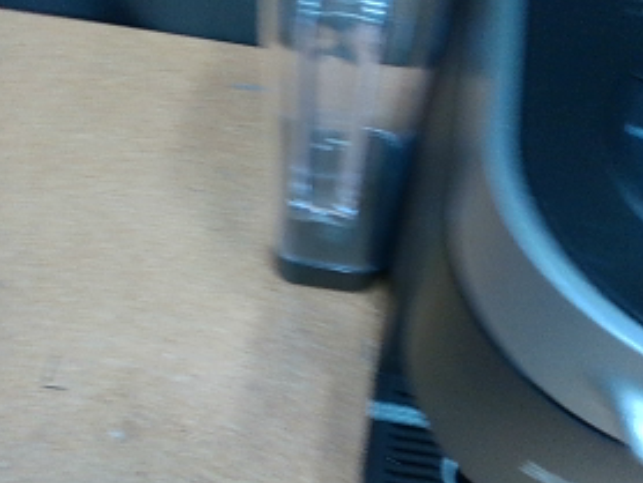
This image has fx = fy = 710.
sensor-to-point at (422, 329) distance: 213 millimeters
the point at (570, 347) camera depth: 136 millimeters
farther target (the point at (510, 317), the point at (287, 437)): The point at (287, 437)
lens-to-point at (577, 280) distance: 130 millimeters
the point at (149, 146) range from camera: 532 millimeters
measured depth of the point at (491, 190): 145 millimeters
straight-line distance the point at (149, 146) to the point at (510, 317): 427 millimeters
